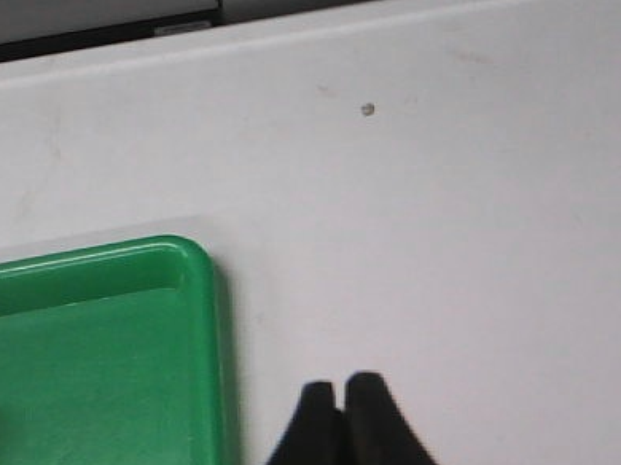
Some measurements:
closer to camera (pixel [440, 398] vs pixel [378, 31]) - pixel [440, 398]
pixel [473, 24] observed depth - 52 cm
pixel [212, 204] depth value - 47 cm
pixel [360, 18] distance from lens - 53 cm
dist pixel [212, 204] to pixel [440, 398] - 18 cm
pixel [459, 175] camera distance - 46 cm
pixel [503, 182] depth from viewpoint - 46 cm
